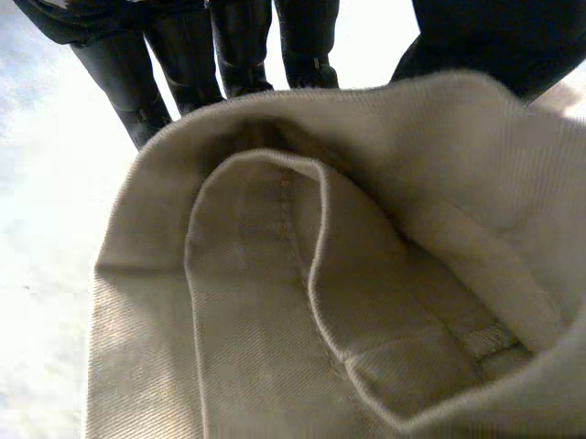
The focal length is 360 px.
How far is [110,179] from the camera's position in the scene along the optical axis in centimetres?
77.3

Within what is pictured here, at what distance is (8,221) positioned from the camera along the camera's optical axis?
725mm

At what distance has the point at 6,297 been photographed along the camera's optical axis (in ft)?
2.181

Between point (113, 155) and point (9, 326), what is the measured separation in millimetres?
386

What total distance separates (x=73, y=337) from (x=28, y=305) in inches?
4.36

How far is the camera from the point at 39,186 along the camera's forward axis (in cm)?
76.0

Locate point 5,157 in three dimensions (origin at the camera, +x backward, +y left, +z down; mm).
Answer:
(-785, 637, -143)

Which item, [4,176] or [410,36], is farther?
[410,36]

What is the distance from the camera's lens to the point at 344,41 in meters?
0.970

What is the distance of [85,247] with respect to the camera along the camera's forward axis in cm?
71.0

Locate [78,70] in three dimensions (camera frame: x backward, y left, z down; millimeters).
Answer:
(-892, 540, -381)

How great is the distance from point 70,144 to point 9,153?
0.420 feet

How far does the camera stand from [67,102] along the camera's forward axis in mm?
852

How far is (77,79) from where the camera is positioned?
2.895ft

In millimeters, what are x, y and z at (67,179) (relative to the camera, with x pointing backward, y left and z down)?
(-768, 488, -93)

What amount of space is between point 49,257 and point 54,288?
66 millimetres

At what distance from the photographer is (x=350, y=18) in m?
1.007

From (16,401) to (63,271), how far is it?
0.227 meters

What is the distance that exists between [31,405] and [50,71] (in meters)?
0.762

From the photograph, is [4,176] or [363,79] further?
[363,79]
